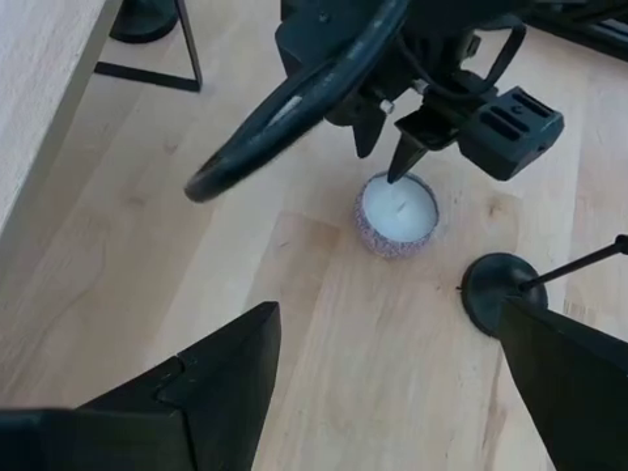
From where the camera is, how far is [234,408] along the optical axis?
0.077 metres

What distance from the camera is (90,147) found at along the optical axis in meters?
0.333

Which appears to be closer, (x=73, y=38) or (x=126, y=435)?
(x=126, y=435)

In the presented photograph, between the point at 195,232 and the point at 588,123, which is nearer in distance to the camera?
the point at 195,232

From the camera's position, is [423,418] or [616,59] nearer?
[423,418]

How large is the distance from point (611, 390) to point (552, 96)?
408mm

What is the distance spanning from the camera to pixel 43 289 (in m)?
0.296

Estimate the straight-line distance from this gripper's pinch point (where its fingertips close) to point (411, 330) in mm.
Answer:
209

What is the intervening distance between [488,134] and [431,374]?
0.585ft

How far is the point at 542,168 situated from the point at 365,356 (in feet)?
0.759

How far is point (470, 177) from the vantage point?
35.2cm

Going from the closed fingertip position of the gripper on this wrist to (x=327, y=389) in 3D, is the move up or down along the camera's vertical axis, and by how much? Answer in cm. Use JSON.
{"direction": "down", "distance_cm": 8.4}

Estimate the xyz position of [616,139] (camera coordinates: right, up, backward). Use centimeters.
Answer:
(29.0, 9.2, -38.1)

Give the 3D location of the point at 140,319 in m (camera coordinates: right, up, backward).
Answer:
(-0.116, -0.057, -0.294)

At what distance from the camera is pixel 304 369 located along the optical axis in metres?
0.290

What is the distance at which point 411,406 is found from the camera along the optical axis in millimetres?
286

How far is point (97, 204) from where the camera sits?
0.319 metres

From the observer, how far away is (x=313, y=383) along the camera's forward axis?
0.287 meters

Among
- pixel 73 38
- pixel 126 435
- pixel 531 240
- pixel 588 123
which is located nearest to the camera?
pixel 126 435

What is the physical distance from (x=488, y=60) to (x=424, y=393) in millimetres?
314

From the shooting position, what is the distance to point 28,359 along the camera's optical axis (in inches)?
11.06

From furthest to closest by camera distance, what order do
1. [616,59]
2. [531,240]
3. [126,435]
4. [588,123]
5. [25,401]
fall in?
[616,59], [588,123], [531,240], [25,401], [126,435]

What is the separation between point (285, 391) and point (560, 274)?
7.51 inches

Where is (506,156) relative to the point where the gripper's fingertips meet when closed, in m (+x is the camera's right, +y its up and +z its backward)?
(0.069, 0.056, -0.079)

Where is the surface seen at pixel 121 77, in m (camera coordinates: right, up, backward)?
(-0.155, 0.128, -0.355)

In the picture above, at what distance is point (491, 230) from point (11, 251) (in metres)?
0.309

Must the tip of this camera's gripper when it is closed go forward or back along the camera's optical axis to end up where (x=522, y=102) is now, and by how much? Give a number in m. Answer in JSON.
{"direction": "forward", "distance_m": 0.096}
